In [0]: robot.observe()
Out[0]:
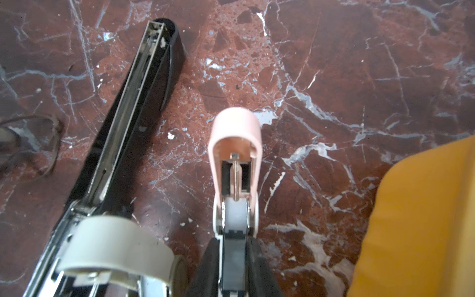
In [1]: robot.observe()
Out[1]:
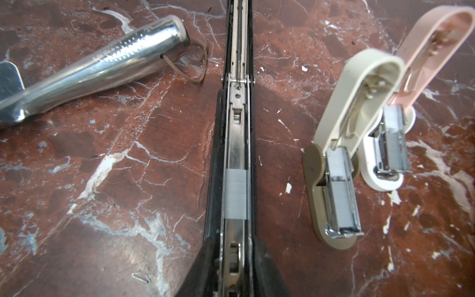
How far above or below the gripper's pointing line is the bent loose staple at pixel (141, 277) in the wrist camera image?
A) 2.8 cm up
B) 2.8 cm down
B
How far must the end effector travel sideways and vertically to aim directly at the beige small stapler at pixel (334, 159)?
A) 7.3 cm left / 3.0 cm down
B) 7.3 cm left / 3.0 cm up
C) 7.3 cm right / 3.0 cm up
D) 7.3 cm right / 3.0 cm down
C
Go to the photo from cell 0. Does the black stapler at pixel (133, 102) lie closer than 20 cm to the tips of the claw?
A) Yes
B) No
A
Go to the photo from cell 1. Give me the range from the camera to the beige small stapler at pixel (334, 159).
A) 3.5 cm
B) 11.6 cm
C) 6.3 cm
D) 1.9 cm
B
